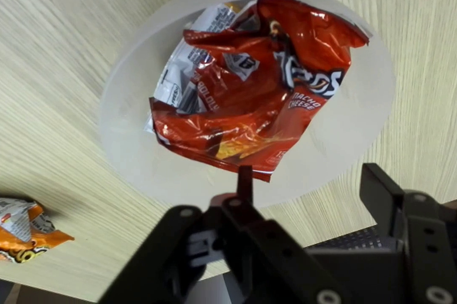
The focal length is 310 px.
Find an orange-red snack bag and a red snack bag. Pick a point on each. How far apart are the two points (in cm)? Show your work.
Orange-red snack bag: at (18, 233), depth: about 32.0 cm
Red snack bag: at (240, 75), depth: about 19.4 cm
Gap in the image plane: about 27.1 cm
Depth gap = 32.0 - 19.4 = 12.6 cm
Straight-line distance = sqrt(gap in the image plane^2 + depth gap^2) = sqrt(27.1^2 + 12.6^2) = 29.9 cm
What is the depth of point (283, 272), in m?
0.08
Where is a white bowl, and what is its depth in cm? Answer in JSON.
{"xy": [180, 180], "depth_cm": 26.5}
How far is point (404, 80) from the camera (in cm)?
32.4
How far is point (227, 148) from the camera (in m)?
0.20
